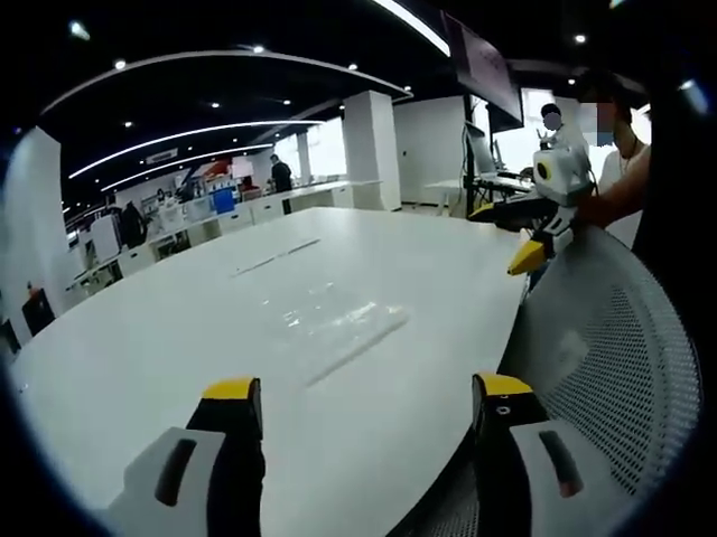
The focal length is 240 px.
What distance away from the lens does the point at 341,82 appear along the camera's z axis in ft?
11.339

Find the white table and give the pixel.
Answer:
[158,336]

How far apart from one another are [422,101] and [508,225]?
520.8 centimetres

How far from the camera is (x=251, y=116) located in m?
4.212

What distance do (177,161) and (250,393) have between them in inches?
271.30

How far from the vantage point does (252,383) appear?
3.65 inches

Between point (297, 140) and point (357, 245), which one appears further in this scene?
point (297, 140)

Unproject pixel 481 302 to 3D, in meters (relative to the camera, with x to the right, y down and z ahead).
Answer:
(0.187, 0.055, 0.345)

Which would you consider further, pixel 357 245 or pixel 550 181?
pixel 357 245

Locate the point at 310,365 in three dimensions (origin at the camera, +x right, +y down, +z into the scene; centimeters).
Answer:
(-6.4, 11.7, 26.4)

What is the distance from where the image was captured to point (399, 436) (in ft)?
0.558

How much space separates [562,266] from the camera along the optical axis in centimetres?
24.5

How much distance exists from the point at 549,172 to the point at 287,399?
40.4cm

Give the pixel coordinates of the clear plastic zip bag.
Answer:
(335, 326)

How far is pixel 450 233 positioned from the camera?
68.9cm

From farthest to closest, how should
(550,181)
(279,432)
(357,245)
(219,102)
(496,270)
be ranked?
(219,102) → (357,245) → (496,270) → (550,181) → (279,432)

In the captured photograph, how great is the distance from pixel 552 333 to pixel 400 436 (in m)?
0.194

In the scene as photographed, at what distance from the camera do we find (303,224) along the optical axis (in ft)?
3.307

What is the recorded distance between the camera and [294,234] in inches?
33.38
